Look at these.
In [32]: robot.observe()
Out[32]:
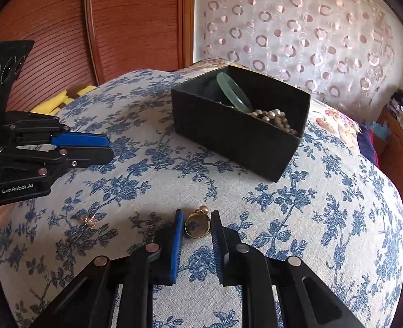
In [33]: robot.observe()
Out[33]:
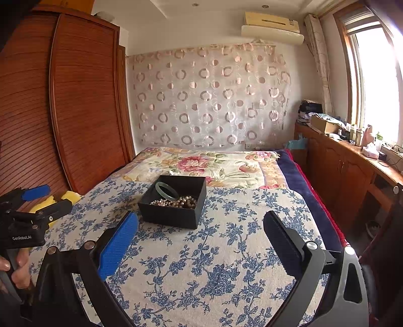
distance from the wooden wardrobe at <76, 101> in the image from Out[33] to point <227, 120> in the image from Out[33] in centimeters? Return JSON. {"value_cm": 181.5}
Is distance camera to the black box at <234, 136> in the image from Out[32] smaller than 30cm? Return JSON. {"value": true}
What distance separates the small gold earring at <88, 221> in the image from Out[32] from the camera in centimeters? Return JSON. {"value_cm": 11.6}
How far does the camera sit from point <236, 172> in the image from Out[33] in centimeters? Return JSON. {"value_cm": 111.6}
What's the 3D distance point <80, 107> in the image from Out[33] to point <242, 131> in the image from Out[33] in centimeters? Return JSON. {"value_cm": 192.3}
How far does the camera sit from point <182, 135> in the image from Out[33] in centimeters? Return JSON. {"value_cm": 221.9}
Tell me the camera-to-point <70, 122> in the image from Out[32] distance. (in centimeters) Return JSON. {"value_cm": 22.5}
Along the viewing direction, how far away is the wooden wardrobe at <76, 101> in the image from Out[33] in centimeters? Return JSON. {"value_cm": 71.6}
